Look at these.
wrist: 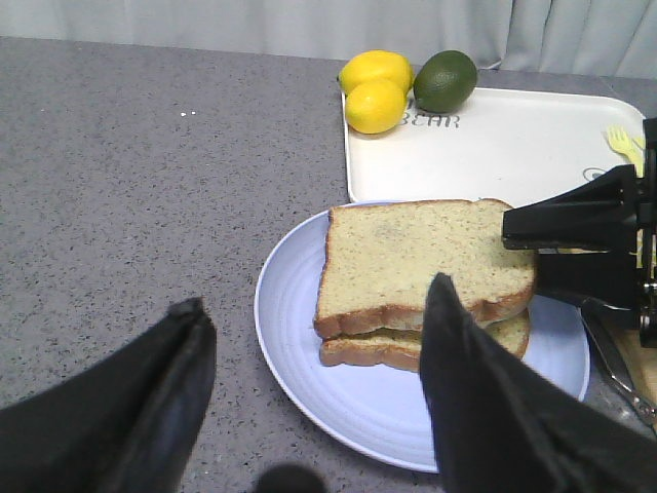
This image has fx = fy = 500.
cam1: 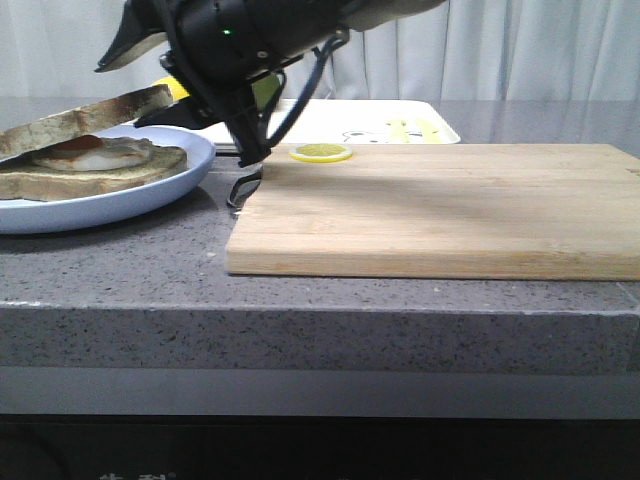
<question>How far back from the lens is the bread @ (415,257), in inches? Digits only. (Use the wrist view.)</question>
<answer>13.6</answer>
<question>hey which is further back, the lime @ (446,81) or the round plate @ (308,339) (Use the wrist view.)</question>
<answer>lime</answer>
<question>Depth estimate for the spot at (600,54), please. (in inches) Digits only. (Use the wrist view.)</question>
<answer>28.8</answer>
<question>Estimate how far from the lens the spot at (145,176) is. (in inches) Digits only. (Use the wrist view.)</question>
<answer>18.8</answer>
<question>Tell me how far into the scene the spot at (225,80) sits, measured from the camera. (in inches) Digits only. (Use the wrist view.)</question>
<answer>25.2</answer>
